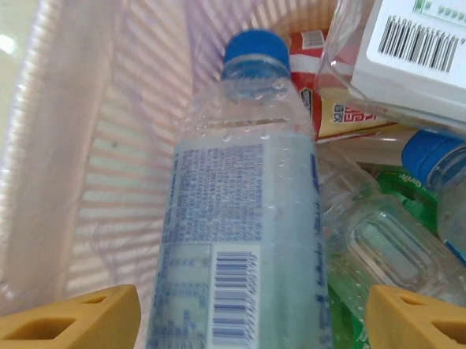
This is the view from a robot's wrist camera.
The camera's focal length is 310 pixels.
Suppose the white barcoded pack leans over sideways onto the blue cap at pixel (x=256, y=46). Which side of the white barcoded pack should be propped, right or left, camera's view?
left

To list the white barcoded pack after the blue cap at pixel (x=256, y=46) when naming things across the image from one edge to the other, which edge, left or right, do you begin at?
left

